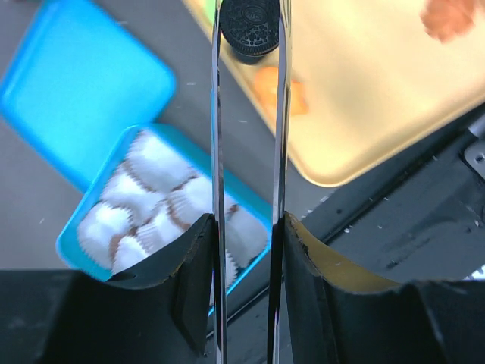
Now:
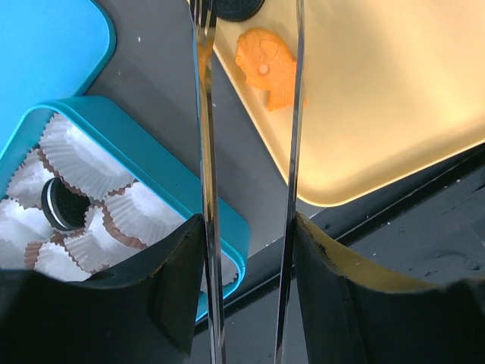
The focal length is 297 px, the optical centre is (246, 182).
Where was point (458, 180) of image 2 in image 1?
[435, 158]
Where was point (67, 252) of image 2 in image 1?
[138, 243]
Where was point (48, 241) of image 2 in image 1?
[126, 234]
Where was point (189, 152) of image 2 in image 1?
[227, 158]
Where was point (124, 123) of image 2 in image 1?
[182, 139]
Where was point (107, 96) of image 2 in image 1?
[169, 124]
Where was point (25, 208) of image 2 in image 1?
[111, 208]
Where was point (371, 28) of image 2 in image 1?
[346, 57]
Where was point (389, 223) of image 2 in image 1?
[386, 199]
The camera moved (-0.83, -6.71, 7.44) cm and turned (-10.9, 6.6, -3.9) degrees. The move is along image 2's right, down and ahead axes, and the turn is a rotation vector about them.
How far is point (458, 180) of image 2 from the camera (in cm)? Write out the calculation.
Match in image 1: (435, 158)
Lens distortion: small
Without the rotation = (435, 158) rotated by (10.9, -6.6, 3.9) degrees = (398, 115)
Parallax in y = 115 - 180 = -65 px
Pixels from centre = 115 - 182 = -67 px
Depth = (focal length * move down - pixels from centre * move ahead) / parallax = (297 * (-6.71) - (-67) * 7.44) / (-65) = (-1992.87 - (-498.48)) / (-65) = -1494.39 / (-65) = 23.0 cm
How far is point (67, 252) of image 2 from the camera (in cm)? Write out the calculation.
Match in image 1: (138, 243)
Lens distortion: small
Without the rotation = (138, 243) rotated by (10.9, -6.6, 3.9) degrees = (98, 178)
Parallax in y = 178 - 252 = -74 px
Pixels from centre = 178 - 182 = -4 px
Depth = (focal length * move down - pixels from centre * move ahead) / parallax = (297 * (-6.71) - (-4) * 7.44) / (-74) = (-1992.87 - (-29.76)) / (-74) = -1963.11 / (-74) = 26.5 cm
